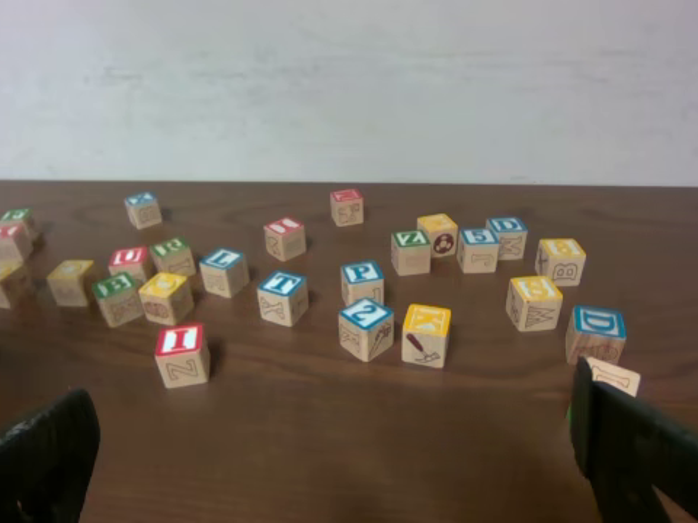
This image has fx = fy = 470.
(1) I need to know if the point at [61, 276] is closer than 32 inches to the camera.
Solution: Yes.
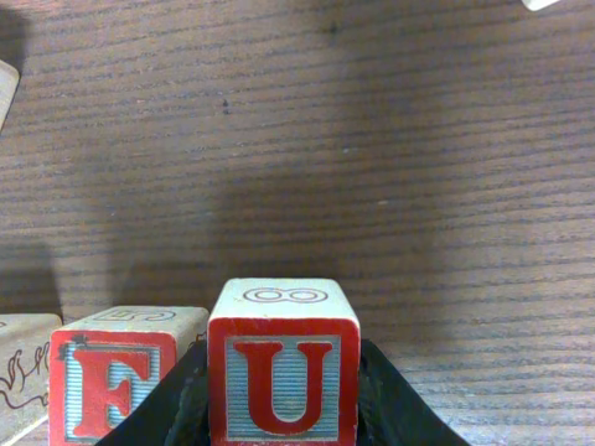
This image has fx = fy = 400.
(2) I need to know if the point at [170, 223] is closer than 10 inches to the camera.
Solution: Yes.
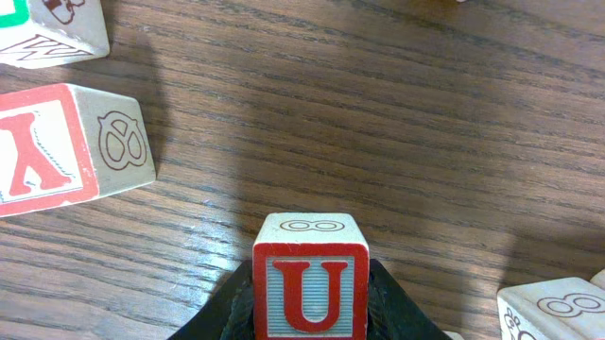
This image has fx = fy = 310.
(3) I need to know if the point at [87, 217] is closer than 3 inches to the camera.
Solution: No.
